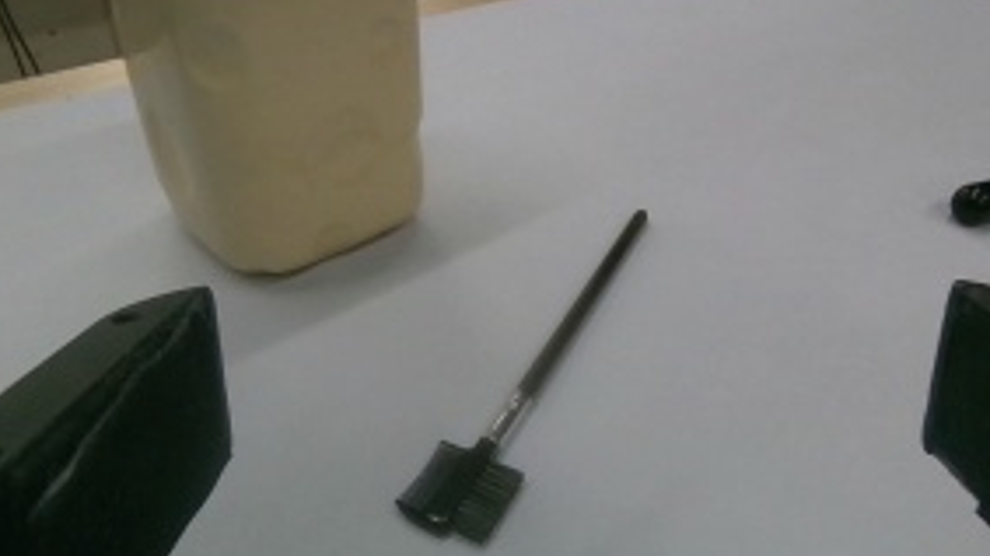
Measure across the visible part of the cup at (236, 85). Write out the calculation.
Real size ~ 9.3 cm
Edge pixels: (137, 98), (418, 63)
Size in pixels = sqrt((418 - 137)**2 + (98 - 63)**2) = 283 px
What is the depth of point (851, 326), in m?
0.255
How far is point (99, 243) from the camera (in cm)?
28.2
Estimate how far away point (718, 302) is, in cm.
26.4
